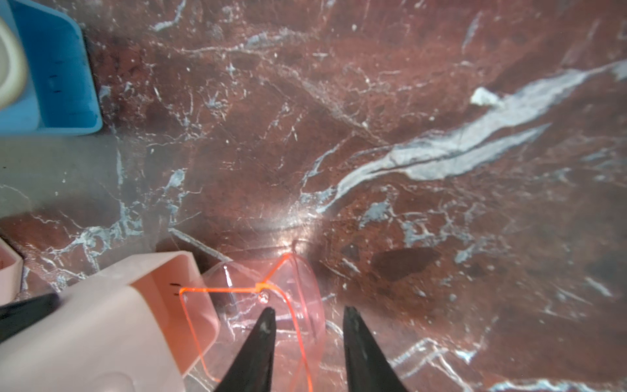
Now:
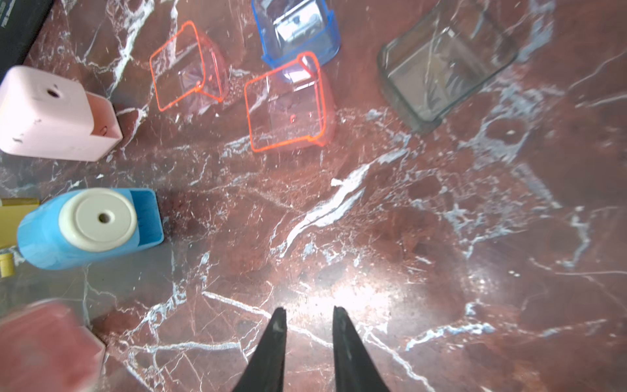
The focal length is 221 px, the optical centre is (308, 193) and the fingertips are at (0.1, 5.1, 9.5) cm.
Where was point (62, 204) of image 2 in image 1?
out of view
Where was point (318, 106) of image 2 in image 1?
out of view
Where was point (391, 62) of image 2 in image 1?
out of view
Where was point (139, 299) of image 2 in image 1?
[66, 211]
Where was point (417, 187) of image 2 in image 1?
out of view
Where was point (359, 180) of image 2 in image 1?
[543, 106]
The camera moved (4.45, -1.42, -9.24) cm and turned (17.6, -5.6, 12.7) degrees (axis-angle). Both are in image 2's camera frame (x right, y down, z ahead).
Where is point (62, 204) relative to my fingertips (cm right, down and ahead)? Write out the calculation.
Match in image 1: out of view, so can't triangulate
Estimated depth ≈ 16.7 cm
Right of the camera = (x - centre x) * depth / focal length = (62 - 308) * 16.7 / 221 = -18.6 cm
Down from the camera = (y - centre y) * depth / focal length = (204 - 193) * 16.7 / 221 = 0.8 cm
From the fingertips = (right, down, depth) - fingertips = (-18.6, 0.8, 16.7) - (0.1, 5.1, 9.5) = (-18.7, -4.3, 7.2) cm
If I closed now, would that point be between the fingertips? no
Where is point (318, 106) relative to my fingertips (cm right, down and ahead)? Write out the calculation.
Match in image 1: out of view, so can't triangulate
Estimated depth ≈ 17.9 cm
Right of the camera ≈ 0.8 cm
Down from the camera ≈ -6.6 cm
From the fingertips = (right, down, depth) - fingertips = (0.8, -6.6, 17.9) - (0.1, 5.1, 9.5) = (0.7, -11.7, 8.4) cm
If I closed now, would that point be between the fingertips? no
